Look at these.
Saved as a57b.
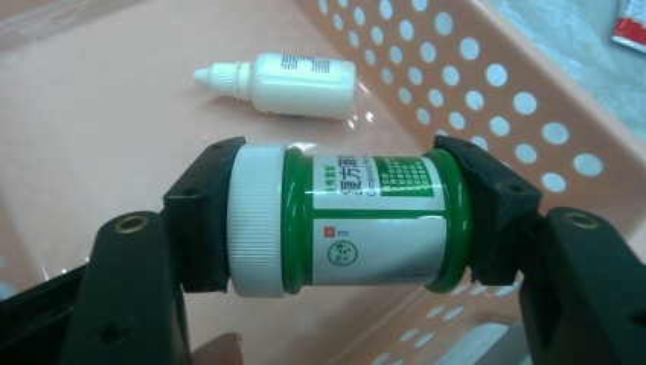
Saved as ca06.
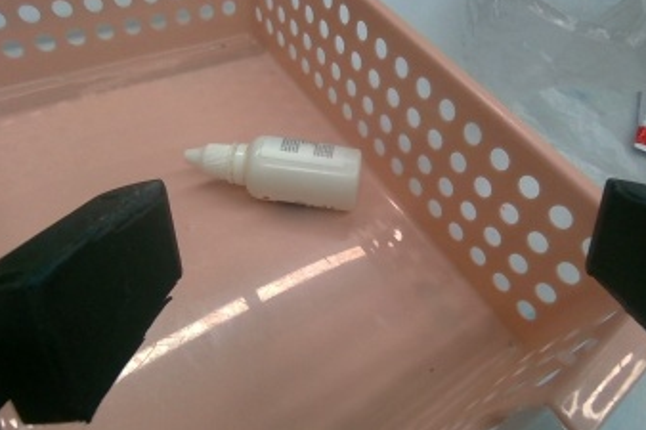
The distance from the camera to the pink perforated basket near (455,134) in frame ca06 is 16.6 centimeters.
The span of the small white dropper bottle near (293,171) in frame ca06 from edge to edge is 2.9 centimeters.
